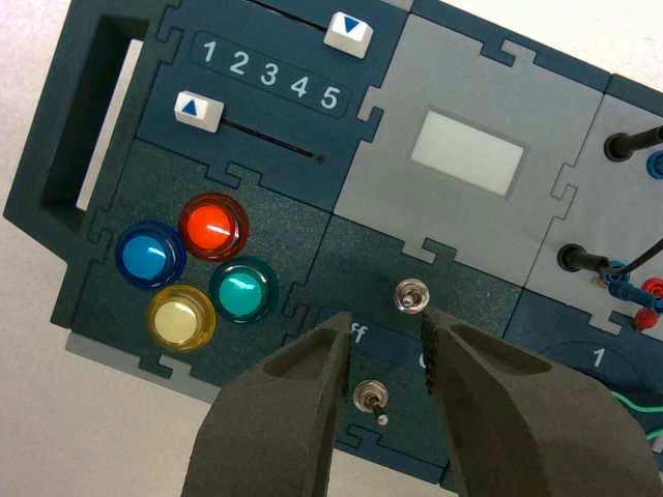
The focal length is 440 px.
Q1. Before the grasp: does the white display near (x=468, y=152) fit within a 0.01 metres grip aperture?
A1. no

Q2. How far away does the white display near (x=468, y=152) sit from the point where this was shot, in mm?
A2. 210 millimetres

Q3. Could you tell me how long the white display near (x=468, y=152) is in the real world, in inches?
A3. 1.9 inches

